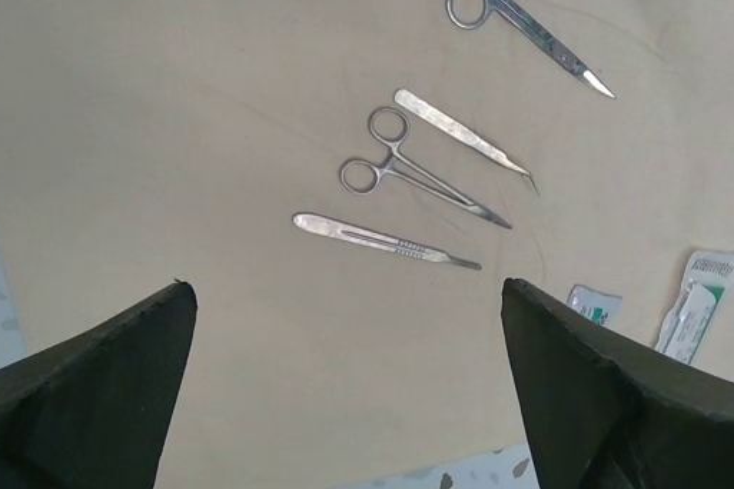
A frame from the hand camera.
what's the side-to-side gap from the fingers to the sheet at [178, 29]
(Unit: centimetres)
Left: 9.8 centimetres.
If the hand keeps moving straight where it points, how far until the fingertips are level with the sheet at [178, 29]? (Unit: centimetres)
18.4 centimetres.
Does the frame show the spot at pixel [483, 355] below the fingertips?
Yes.
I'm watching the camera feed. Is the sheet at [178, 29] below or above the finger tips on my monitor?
Above.
